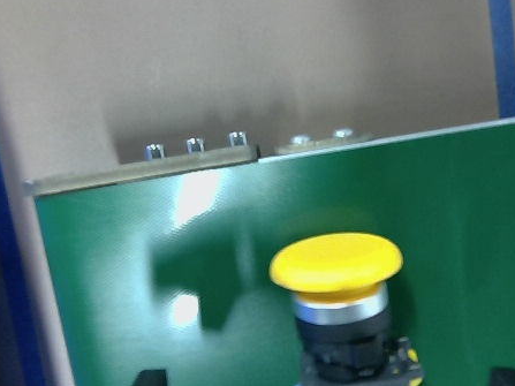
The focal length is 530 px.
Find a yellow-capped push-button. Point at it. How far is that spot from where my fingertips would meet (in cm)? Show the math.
Where the fingertips would meet: pixel (333, 380), depth ≈ 16.0 cm
Yellow-capped push-button: pixel (347, 264), depth ≈ 16.7 cm
Ahead = object depth - fingertip depth = 16.7 - 16.0 = 0.7 cm
Right of the fingertips ≈ 0.5 cm
Down from the fingertips ≈ -3.4 cm
Straight-line distance = √(ahead² + right² + down²) = √(0.7² + 0.5² + (-3.4)²) = 3.5 cm
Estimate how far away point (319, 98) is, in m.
0.244
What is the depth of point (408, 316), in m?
0.183
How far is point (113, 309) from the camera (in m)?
0.183
